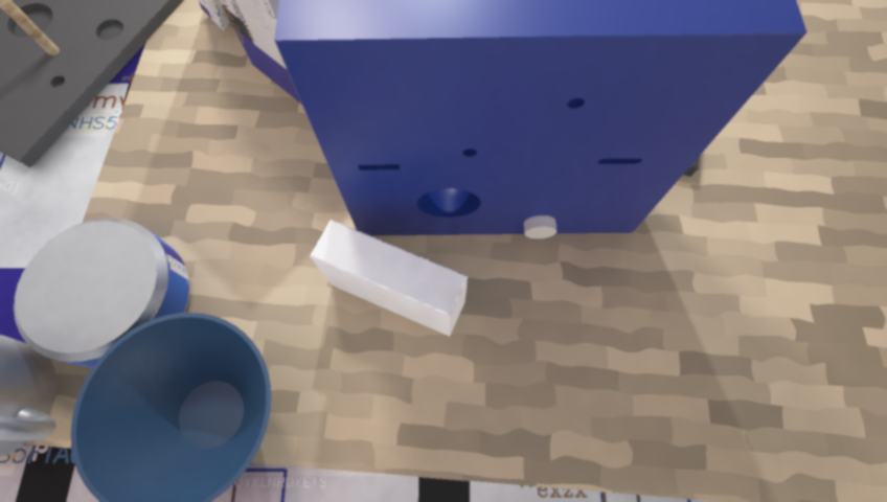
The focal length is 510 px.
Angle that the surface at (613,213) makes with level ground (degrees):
90
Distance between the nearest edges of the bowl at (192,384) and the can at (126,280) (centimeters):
1.1
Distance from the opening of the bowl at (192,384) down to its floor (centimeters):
4.4
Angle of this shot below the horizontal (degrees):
69
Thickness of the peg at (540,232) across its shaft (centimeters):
1.9
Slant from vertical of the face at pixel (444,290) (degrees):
90
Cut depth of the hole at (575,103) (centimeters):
0.3
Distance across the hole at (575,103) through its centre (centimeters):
0.7
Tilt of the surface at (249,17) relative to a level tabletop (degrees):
90
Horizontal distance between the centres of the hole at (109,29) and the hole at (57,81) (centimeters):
5.5
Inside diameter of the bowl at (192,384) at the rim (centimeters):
9.2
